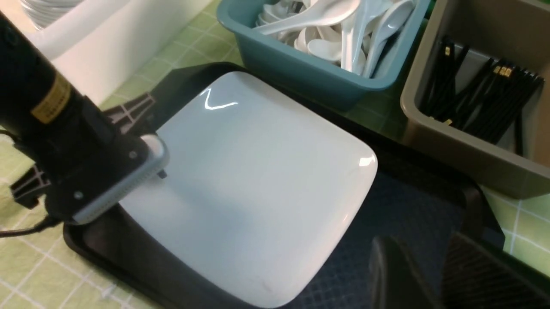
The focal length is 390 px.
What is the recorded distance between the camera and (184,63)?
53.3 centimetres

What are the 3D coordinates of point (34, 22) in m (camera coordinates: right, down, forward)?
(-0.303, -0.170, 0.475)

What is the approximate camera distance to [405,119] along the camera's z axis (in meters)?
0.526

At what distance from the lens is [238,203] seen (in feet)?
1.412

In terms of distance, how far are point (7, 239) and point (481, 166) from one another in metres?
0.507

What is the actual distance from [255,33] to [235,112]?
0.323 ft

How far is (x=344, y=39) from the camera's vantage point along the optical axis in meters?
0.488

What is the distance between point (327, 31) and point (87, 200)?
354 mm

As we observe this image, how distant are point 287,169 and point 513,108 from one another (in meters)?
0.336

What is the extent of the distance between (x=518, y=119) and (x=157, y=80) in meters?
0.491

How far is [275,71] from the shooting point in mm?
490

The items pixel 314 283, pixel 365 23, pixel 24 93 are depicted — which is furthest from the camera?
pixel 365 23

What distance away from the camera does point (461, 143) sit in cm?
41.1

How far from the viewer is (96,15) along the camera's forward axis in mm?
379

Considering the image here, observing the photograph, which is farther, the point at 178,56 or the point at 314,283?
the point at 178,56

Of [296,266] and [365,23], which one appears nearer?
[296,266]

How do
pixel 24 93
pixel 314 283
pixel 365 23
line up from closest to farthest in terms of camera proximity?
pixel 24 93 < pixel 314 283 < pixel 365 23

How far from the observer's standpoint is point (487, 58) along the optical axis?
604 mm

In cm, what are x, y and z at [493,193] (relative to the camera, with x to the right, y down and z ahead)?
(25.9, 3.9, 48.1)

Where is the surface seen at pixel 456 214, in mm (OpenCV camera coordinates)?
(203, 62, 455)

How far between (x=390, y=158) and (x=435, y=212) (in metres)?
0.082

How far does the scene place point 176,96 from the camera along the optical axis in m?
0.483

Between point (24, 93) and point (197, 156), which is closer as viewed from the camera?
point (24, 93)
